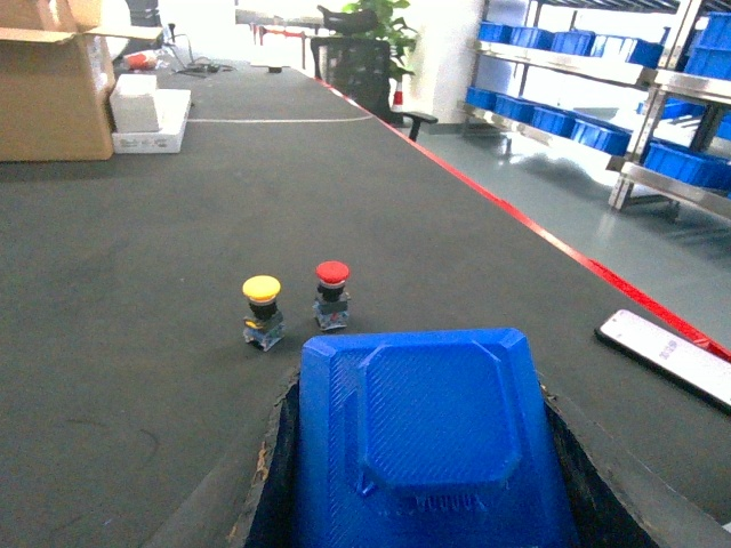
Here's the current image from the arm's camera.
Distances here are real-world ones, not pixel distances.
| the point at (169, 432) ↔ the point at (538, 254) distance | 24.6 inches |
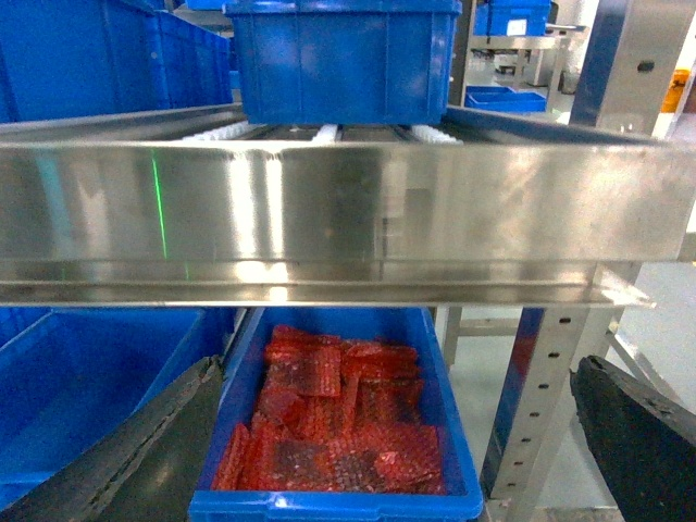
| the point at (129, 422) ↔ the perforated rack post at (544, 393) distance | 20.7 inches |
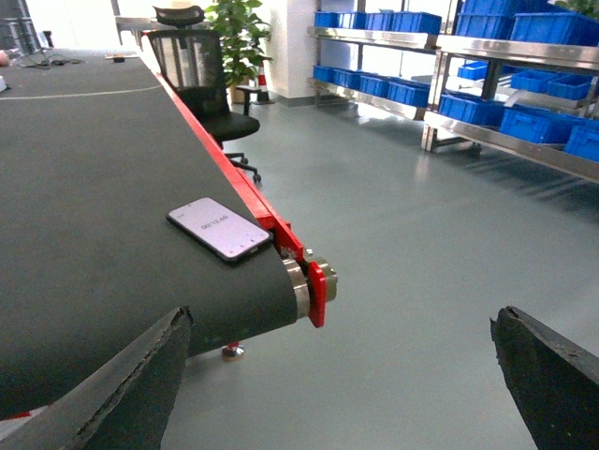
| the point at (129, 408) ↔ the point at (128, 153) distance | 35.8 inches |
